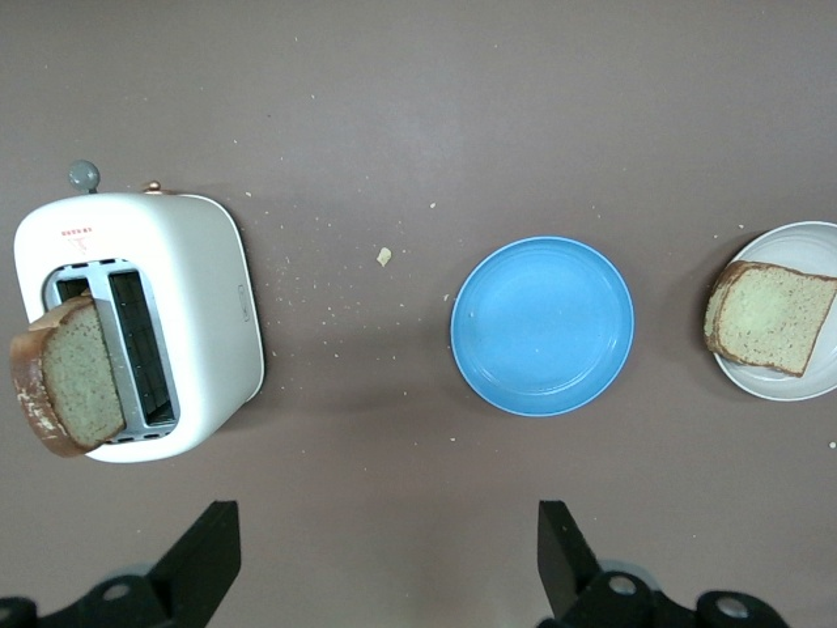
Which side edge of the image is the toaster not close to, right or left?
Right.

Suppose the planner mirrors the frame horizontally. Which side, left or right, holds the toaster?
Right.

